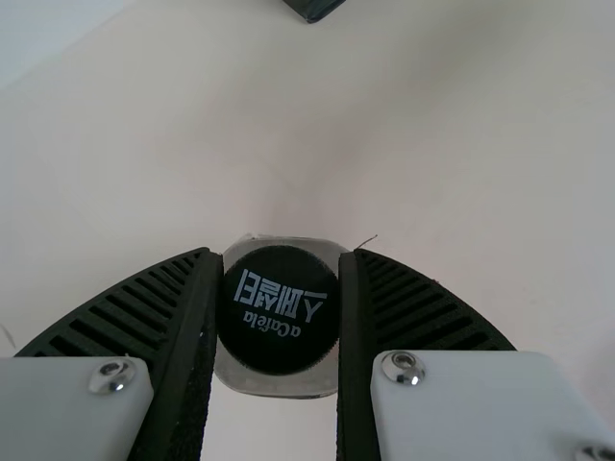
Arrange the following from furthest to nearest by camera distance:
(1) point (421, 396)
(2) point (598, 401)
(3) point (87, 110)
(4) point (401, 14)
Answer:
(4) point (401, 14)
(3) point (87, 110)
(2) point (598, 401)
(1) point (421, 396)

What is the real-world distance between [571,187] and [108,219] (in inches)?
14.92

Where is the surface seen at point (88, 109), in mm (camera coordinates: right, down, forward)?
(-189, -100, 322)

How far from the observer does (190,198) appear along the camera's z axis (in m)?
0.301

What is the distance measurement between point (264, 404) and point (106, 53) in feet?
1.083

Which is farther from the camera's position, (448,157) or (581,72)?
(581,72)

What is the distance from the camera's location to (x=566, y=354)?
272 millimetres

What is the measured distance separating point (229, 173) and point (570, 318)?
0.942ft

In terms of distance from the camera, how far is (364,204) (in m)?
0.302

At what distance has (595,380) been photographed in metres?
0.268

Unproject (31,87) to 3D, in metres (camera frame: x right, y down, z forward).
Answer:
(-0.243, -0.120, 0.326)

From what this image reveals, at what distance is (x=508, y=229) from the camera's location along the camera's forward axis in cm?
29.8

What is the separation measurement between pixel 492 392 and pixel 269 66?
12.96 inches

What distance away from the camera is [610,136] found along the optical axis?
323 mm

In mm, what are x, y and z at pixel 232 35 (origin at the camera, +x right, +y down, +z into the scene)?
(-70, -176, 346)

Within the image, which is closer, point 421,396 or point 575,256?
point 421,396

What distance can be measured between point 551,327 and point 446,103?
0.200 meters

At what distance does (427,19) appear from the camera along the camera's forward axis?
13.97 inches

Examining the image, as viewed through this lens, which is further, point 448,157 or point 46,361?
point 448,157

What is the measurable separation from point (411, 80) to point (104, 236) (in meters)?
0.292

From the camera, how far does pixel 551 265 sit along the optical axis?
29.1cm

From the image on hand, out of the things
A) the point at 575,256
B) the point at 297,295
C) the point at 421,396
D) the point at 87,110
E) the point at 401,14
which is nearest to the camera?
the point at 421,396

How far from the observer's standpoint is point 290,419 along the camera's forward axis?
258mm
